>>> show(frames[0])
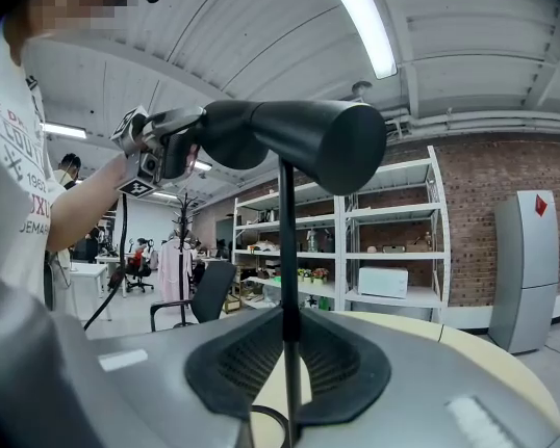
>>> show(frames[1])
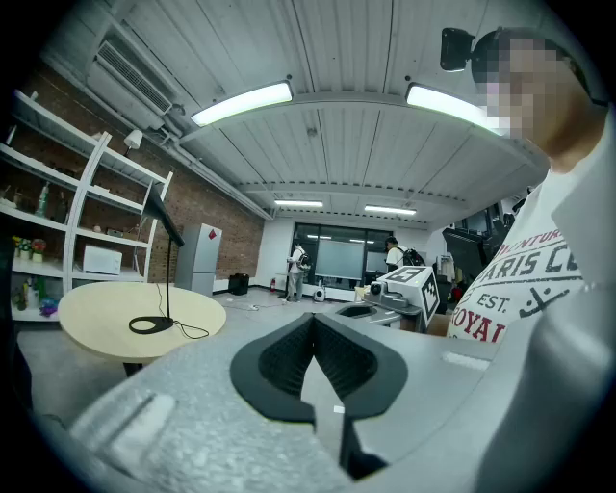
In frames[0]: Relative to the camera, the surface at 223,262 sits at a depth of 1.05 m.
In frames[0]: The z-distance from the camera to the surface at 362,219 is 1.69 m.
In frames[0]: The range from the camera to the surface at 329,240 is 1.66 m.
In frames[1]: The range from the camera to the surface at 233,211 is 3.56 m.
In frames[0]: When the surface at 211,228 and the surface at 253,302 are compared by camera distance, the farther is the surface at 211,228.
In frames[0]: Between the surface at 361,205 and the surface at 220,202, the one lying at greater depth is the surface at 220,202.
